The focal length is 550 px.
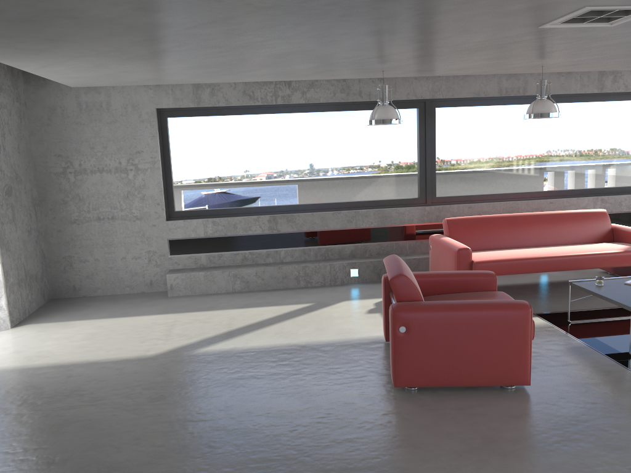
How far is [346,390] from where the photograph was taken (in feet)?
13.9

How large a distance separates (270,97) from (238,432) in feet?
15.8

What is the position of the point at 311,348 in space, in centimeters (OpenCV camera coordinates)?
(-4, 106, 514)

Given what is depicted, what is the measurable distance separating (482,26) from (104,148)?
518 cm

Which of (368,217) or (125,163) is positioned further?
(368,217)

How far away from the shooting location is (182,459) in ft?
11.1

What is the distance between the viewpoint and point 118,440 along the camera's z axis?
11.9ft

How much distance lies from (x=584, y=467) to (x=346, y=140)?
537cm

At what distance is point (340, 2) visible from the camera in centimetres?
296

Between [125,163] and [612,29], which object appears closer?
[612,29]

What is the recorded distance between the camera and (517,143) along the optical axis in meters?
7.92

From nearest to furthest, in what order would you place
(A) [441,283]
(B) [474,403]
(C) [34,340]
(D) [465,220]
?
(B) [474,403] → (A) [441,283] → (C) [34,340] → (D) [465,220]

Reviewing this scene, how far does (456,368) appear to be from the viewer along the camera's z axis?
4081mm

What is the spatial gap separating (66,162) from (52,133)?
0.40m

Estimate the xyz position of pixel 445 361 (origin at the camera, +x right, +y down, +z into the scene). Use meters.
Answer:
(0.97, 0.94, 4.08)

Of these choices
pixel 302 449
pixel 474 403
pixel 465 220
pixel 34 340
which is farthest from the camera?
pixel 465 220

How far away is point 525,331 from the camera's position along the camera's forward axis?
4003 mm

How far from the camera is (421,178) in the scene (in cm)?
779

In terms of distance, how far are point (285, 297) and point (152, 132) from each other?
9.17 feet

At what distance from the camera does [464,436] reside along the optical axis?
11.5 feet

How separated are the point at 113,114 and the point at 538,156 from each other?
19.5ft

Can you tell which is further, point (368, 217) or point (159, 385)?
point (368, 217)

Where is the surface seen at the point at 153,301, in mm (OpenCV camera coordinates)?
(-2089, 837, 7032)
